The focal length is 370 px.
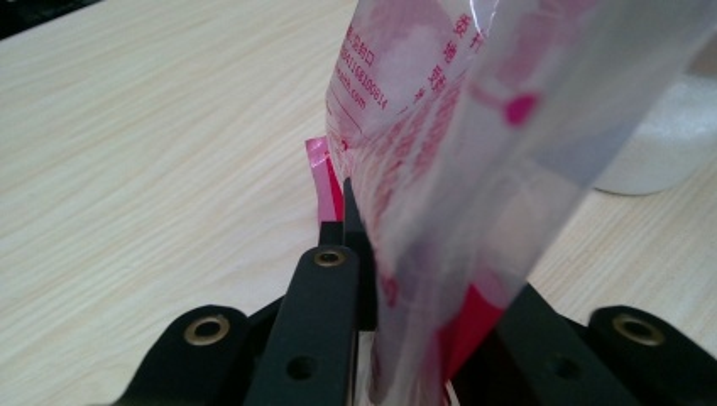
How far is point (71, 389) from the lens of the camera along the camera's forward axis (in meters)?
0.160

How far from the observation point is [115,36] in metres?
0.317

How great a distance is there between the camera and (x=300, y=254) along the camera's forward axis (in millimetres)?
188

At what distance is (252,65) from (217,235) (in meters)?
0.148

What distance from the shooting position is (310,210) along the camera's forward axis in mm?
202

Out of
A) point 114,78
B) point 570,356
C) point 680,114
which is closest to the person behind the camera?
point 570,356

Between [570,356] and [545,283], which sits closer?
[570,356]

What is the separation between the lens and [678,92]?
14.2 cm

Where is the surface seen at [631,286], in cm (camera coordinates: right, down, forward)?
(12.5, 3.8, 16.7)

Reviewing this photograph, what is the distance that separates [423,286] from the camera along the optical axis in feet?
0.212

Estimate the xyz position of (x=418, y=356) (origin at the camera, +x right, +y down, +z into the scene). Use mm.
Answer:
(11, 28, 68)

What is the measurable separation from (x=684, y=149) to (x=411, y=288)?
173 millimetres

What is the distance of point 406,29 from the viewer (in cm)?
8.6

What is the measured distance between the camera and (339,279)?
73 millimetres

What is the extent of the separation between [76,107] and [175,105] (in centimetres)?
7.7

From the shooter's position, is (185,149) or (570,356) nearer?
(570,356)

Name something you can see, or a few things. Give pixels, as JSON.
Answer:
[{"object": "glass jar", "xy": [667, 134]}]
